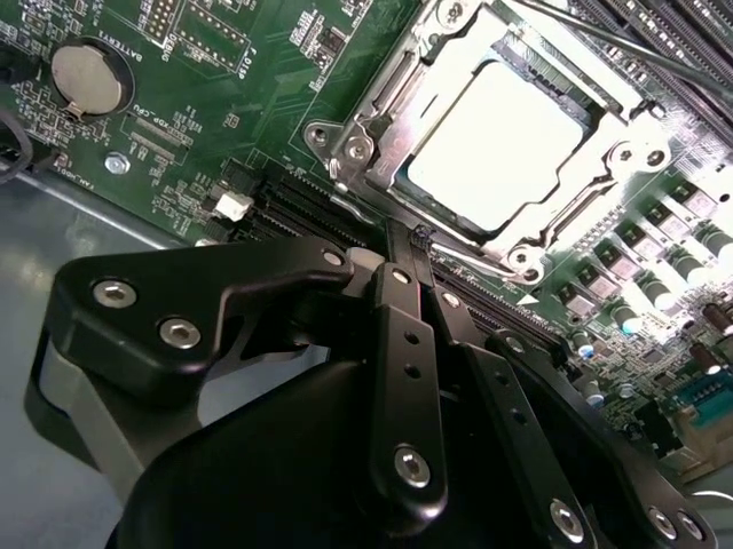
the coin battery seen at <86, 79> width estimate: 2 cm
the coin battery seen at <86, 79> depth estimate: 13 cm
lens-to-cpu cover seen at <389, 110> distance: 13 cm
